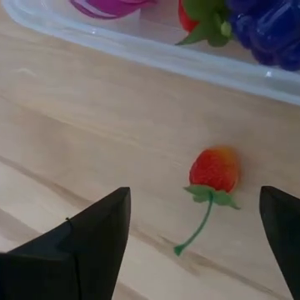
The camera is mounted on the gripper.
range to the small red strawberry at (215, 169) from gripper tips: 2.3cm.
